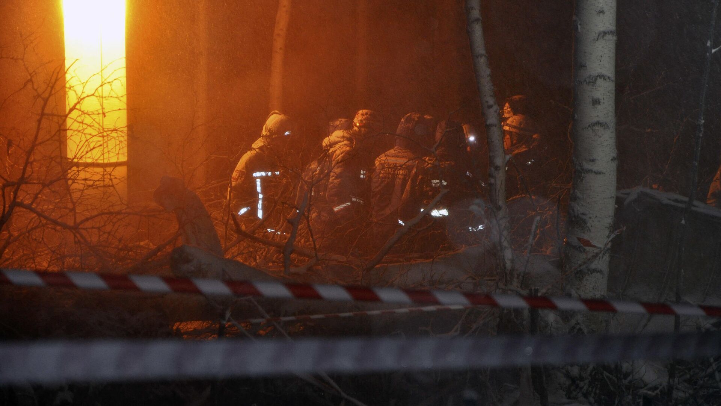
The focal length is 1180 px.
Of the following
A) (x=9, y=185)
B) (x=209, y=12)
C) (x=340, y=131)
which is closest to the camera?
(x=9, y=185)

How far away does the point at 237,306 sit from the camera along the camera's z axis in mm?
7117

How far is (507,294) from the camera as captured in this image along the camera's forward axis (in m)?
6.48

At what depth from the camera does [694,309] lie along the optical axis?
6.11m

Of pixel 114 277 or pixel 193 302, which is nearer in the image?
pixel 114 277

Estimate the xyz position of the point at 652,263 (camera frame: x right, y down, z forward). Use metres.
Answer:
(2.69, 0.56, 10.90)

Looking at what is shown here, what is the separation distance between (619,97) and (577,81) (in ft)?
40.3

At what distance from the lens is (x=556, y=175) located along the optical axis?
54.9ft

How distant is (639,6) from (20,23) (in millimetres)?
10731

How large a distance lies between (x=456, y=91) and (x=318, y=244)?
1627 centimetres

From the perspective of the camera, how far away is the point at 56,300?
691 cm

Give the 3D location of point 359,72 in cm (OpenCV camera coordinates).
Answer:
(-3, -317, 2883)

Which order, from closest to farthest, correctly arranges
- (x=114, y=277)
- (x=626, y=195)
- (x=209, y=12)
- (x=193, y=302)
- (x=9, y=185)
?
(x=114, y=277) < (x=193, y=302) < (x=9, y=185) < (x=626, y=195) < (x=209, y=12)

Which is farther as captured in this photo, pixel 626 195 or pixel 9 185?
pixel 626 195

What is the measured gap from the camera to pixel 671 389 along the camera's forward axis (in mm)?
6953

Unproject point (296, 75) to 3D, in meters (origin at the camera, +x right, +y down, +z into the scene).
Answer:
(-1.53, -3.04, 28.27)

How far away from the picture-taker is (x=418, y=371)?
741 cm

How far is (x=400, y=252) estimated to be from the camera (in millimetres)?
14078

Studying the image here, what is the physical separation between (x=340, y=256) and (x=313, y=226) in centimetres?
409

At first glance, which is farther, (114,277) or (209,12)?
(209,12)

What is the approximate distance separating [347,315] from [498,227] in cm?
272

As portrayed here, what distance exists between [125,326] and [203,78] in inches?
612

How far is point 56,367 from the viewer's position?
5488 millimetres
